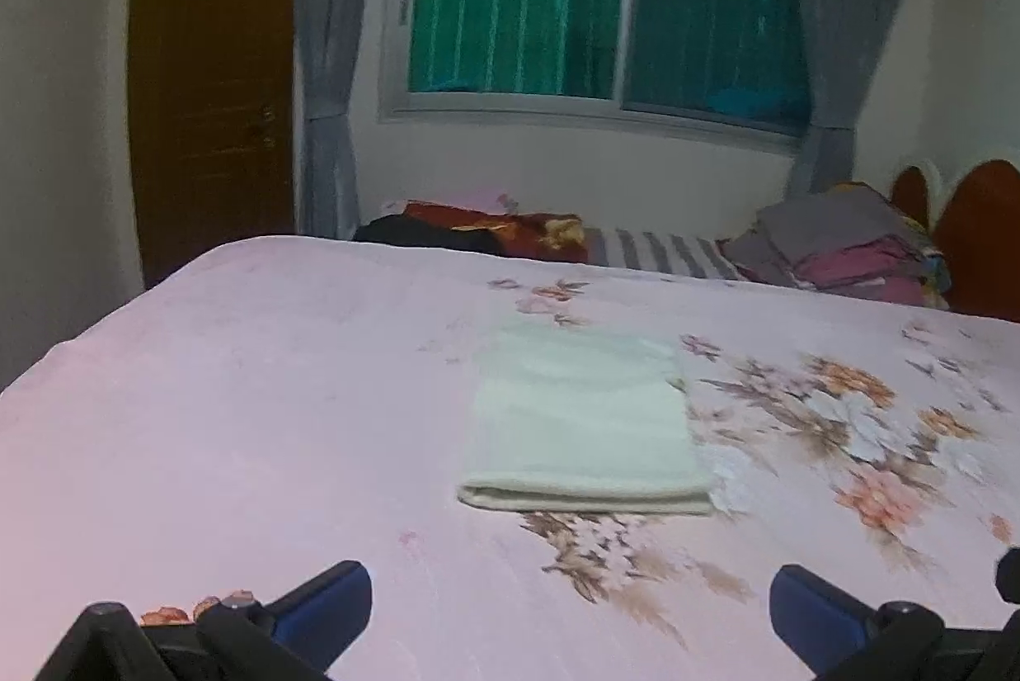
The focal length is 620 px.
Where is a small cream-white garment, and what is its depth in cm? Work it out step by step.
Location: (580, 415)
Endpoints: (472, 414), (686, 420)
Span in the image = sqrt((686 - 472)^2 + (420 - 414)^2) = 214 px
Real span: about 16.5 cm
Distance = focal length * real span / span in the image = 620 * 16.5 / 214 = 47.8 cm
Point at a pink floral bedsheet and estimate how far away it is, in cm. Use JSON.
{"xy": [265, 418], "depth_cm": 46.7}
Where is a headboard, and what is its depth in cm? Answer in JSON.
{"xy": [998, 229], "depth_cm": 146.0}
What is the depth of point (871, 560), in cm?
39.5
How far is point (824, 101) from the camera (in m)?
1.914
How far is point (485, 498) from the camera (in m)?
0.408
